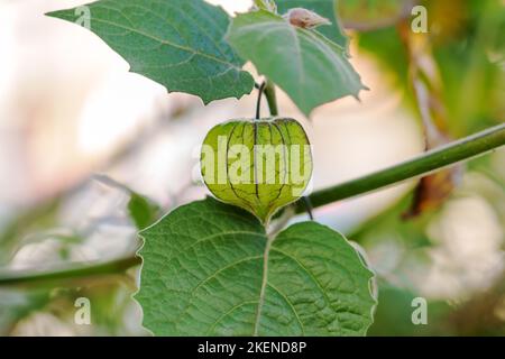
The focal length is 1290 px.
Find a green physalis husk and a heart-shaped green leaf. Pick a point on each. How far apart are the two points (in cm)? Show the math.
Green physalis husk: pixel (257, 164), depth ≈ 35.3 cm
Heart-shaped green leaf: pixel (250, 277), depth ≈ 37.2 cm
Offset across the image ≈ 3.3 cm
Depth offset = 37.2 - 35.3 = 1.9 cm
Total distance = sqrt(offset across the image^2 + depth offset^2) = sqrt(3.3^2 + 1.9^2) = 3.8 cm
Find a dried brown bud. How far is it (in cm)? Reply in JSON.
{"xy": [305, 18], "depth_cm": 34.2}
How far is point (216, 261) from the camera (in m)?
0.369
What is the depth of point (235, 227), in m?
0.383
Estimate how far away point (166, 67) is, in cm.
35.6
